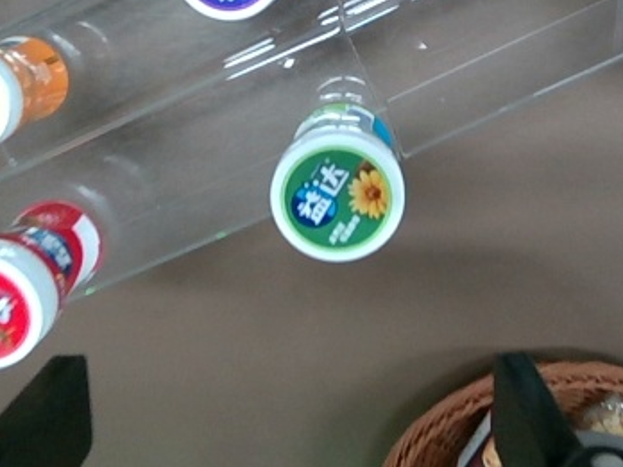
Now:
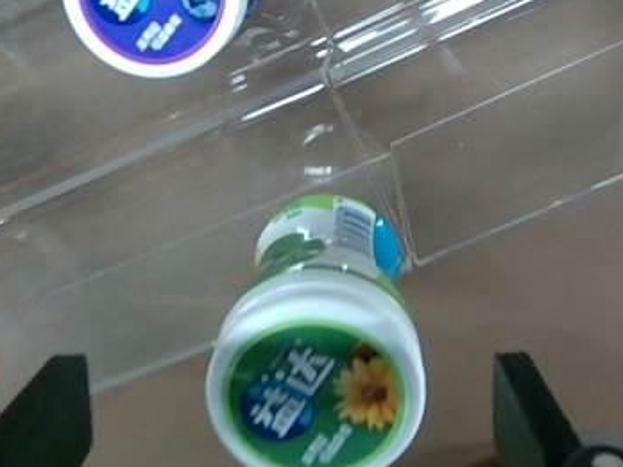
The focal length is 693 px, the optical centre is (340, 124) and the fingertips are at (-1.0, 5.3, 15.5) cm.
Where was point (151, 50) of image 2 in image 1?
[227, 2]
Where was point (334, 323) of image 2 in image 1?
[348, 148]
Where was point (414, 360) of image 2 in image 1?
[398, 180]
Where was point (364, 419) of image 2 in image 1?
[367, 211]
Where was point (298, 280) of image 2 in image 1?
[326, 127]
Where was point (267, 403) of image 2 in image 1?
[308, 201]
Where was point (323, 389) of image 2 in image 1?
[342, 191]
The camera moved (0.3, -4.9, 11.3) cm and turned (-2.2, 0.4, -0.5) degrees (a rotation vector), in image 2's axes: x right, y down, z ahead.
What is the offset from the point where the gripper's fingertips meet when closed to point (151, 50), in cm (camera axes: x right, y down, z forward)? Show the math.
Match in image 1: (227, 2)
Lens distortion: small
Corrected for the turn = (227, 2) rotated by (2.2, -0.4, 0.5) degrees = (222, -27)
Parallax in y = -27 - 50 = -77 px
Pixels from centre = -27 - 124 = -151 px
Depth = (focal length * move down - pixels from centre * move ahead) / parallax = (693 * (-4.9) - (-151) * 11.3) / (-77) = (-3395.7 - (-1706.3)) / (-77) = -1689.4 / (-77) = 21.9 cm
Right of the camera = (x - centre x) * depth / focal length = (151 - 340) * 21.9 / 693 = -6.0 cm
Down from the camera = (y - centre y) * depth / focal length = (50 - 124) * 21.9 / 693 = -2.3 cm
From the fingertips = (right, down, depth) - fingertips = (-6.0, -2.3, 21.9) - (-1.0, 5.3, 15.5) = (-5.0, -7.6, 6.4) cm
Would closing now pinch that exact spot? no
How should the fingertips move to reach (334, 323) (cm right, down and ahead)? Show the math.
Match in image 1: (348, 148)
Lens distortion: small
Corrected for the turn = (348, 148) rotated by (2.2, -0.4, 0.5) degrees = (343, 121)
Parallax in y = 121 - 323 = -202 px
Pixels from centre = 121 - 124 = -3 px
Depth = (focal length * move down - pixels from centre * move ahead) / parallax = (693 * (-4.9) - (-3) * 11.3) / (-202) = (-3395.7 - (-33.9)) / (-202) = -3361.8 / (-202) = 16.6 cm
Right of the camera = (x - centre x) * depth / focal length = (334 - 340) * 16.6 / 693 = -0.1 cm
Down from the camera = (y - centre y) * depth / focal length = (323 - 124) * 16.6 / 693 = 4.8 cm
From the fingertips = (right, down, depth) - fingertips = (-0.1, 4.8, 16.6) - (-1.0, 5.3, 15.5) = (0.9, -0.5, 1.1) cm
Would closing now pinch that exact spot? maybe
